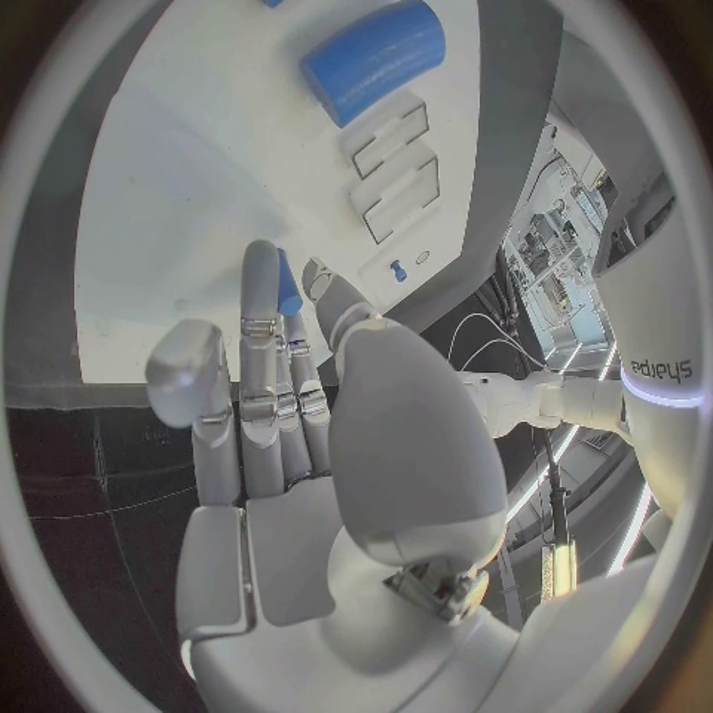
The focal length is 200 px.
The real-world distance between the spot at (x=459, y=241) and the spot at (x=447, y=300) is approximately 12 inches.
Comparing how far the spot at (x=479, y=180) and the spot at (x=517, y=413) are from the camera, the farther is the spot at (x=517, y=413).
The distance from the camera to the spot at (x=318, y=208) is 5 inches.
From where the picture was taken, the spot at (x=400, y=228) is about 7 inches away.
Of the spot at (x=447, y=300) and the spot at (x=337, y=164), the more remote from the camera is the spot at (x=447, y=300).
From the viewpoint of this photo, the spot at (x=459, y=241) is 11 inches away.
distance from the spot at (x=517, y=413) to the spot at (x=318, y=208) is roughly 18 inches
